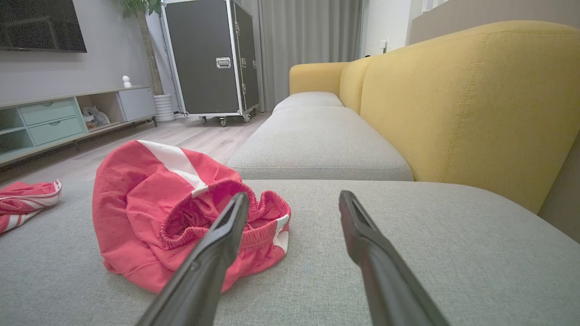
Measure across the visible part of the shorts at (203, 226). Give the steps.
True size: about 21.3 cm
Endpoints: (92, 204), (286, 244)
Size in pixels = sqrt((286 - 92)^2 + (244 - 204)^2) = 198 px
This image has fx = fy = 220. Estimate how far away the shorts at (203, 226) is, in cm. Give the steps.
Depth = focal length * true size / size in pixels = 220 * 21.3 / 198 = 23.7 cm
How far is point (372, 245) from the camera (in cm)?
7.5
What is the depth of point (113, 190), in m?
0.244
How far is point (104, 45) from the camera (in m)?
2.370
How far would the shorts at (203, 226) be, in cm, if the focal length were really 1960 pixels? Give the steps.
Depth = focal length * true size / size in pixels = 1960 * 21.3 / 198 = 210.8 cm
